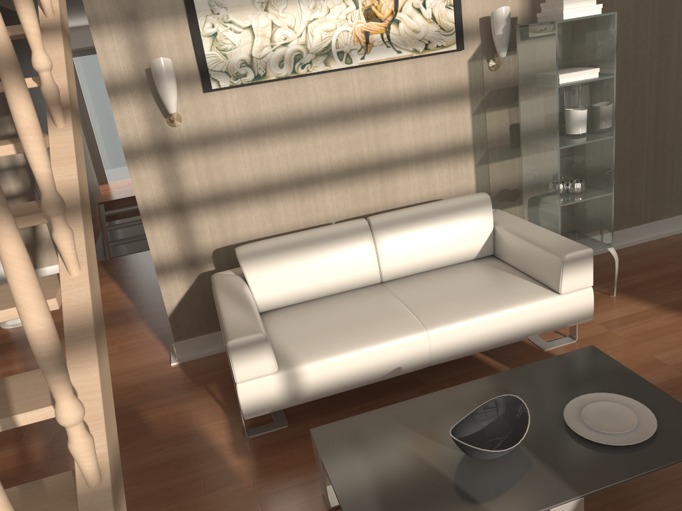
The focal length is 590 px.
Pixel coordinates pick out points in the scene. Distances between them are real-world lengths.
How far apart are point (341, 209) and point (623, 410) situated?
1980mm

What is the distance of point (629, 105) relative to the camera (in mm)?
3925

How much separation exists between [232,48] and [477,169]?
166 centimetres

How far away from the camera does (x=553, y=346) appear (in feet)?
10.2

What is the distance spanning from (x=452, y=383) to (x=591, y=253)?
92 cm

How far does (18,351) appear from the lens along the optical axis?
4020 millimetres

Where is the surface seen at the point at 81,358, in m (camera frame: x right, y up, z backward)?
(-0.61, -0.24, -1.39)

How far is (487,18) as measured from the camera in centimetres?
348

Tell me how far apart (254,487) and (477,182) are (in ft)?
7.58

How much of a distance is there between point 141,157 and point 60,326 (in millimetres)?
1839

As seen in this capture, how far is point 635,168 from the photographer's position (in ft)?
13.4

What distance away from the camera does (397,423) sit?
7.26 ft

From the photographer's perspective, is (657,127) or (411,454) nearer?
(411,454)

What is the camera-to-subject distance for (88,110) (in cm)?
934

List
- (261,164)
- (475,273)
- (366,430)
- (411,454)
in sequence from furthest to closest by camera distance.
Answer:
1. (261,164)
2. (475,273)
3. (366,430)
4. (411,454)

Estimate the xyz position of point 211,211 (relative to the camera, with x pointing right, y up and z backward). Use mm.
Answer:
(-738, 249, -3366)

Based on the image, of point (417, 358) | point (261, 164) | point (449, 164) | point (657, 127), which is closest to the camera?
point (417, 358)

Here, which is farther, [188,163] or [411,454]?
[188,163]

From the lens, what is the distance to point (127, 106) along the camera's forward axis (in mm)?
3083

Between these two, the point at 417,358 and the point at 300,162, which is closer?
the point at 417,358

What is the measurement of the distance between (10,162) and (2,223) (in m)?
4.64

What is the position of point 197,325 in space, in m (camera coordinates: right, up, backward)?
(-0.86, -0.42, -3.54)

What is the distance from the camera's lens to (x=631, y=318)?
3274mm
